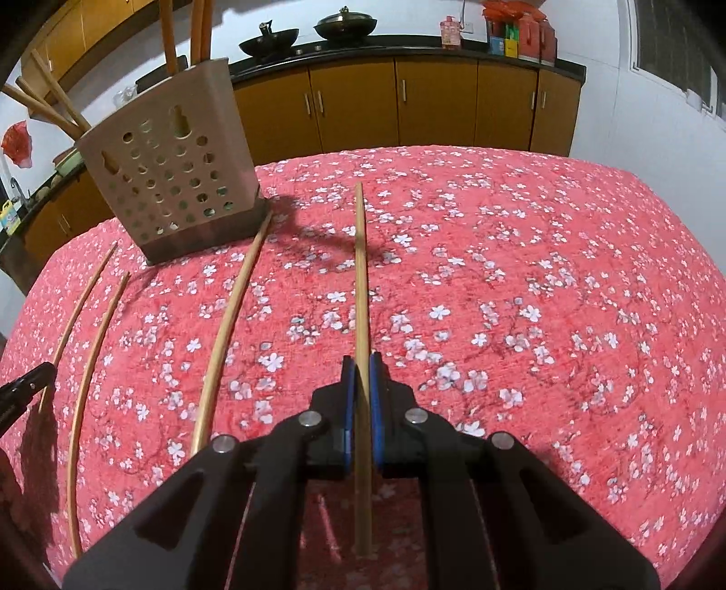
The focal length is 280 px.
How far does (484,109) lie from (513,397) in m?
1.495

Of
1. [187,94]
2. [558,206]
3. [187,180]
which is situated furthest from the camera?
[558,206]

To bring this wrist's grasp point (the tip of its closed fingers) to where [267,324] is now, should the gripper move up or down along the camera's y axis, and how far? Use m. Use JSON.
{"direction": "up", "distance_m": 0.020}

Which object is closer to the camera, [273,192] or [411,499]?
[411,499]

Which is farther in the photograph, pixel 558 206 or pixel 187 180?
pixel 558 206

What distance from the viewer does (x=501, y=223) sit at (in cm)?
19.7

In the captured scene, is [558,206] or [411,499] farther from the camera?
[558,206]

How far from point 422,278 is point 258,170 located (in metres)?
0.250

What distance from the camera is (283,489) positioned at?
0.160ft

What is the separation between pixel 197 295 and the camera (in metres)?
0.173

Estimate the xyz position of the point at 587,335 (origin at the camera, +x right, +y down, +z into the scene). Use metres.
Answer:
(0.134, 0.023, 0.124)

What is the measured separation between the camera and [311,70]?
889 mm

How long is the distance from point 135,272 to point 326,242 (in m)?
0.195

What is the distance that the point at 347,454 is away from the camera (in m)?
0.065

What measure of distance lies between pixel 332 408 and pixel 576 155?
1.991 m

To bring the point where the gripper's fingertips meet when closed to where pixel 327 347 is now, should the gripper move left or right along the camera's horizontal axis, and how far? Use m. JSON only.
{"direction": "left", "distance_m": 0.019}

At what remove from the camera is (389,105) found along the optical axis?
1.062m

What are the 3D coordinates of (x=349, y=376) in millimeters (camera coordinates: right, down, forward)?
(-5, 29, 99)

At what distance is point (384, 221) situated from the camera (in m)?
0.206

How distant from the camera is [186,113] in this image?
123mm

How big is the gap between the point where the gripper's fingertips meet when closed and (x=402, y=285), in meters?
0.058

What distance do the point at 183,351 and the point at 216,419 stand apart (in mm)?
54

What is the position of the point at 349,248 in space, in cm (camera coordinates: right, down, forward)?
(-0.8, -3.2, 18.9)

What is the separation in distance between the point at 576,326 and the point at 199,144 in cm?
26.7

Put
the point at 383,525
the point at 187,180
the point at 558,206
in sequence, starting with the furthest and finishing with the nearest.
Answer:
the point at 558,206, the point at 187,180, the point at 383,525

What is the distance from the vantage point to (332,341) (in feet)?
0.467

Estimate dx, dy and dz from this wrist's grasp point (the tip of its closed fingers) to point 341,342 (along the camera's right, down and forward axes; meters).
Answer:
(-0.012, -0.013, 0.012)
